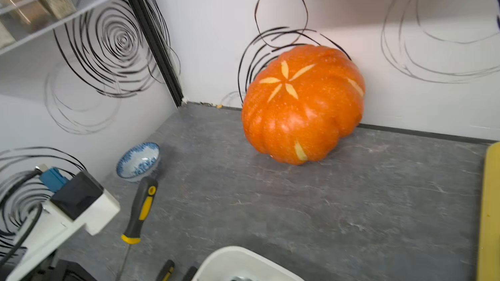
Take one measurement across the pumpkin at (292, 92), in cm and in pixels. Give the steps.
Physical size ~ 19.6 cm
Edges: (267, 66), (338, 141)
Size in pixels = sqrt((338 - 267)**2 + (141 - 66)**2) = 103 px
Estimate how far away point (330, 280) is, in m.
0.314
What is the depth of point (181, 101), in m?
0.860
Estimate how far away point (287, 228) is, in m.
0.383
